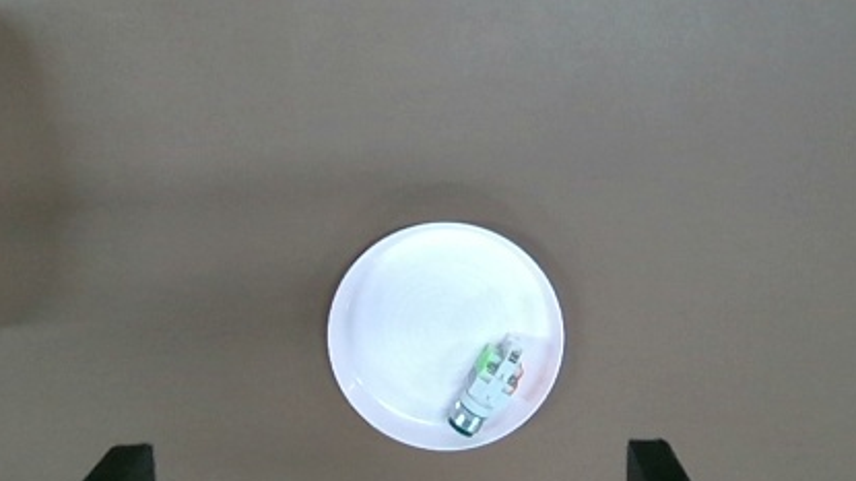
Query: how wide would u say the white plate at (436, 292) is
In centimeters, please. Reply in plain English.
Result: 18.3 cm
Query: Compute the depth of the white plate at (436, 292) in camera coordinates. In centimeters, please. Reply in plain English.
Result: I'd estimate 63.1 cm.
